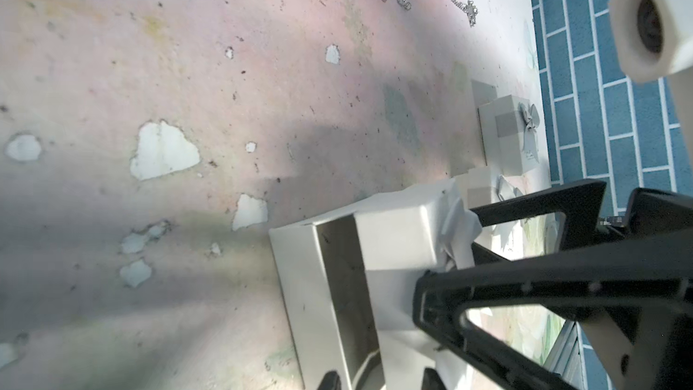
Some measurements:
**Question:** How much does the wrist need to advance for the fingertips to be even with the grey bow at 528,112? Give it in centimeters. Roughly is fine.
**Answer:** 27

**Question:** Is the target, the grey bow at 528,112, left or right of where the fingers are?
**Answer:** right

